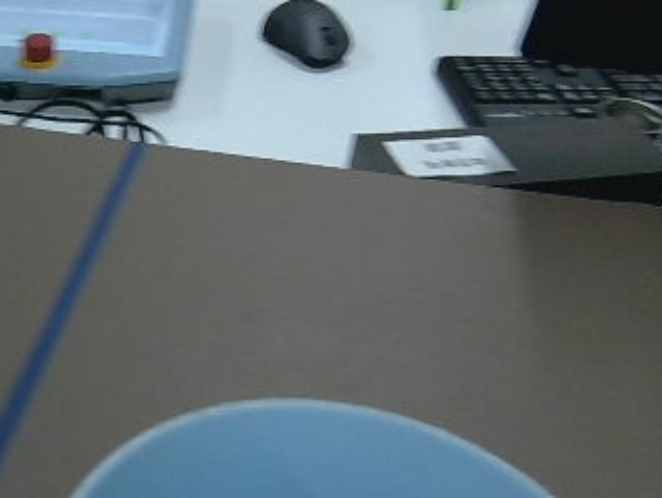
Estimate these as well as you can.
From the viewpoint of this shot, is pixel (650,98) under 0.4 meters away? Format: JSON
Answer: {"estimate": false}
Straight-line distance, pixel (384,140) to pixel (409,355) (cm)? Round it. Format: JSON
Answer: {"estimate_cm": 26}
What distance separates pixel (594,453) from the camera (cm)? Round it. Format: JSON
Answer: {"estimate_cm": 43}
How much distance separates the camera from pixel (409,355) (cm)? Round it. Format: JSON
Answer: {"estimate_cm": 46}
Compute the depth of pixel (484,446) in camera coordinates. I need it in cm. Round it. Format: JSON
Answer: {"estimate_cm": 42}
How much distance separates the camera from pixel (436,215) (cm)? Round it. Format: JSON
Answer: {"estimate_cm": 56}
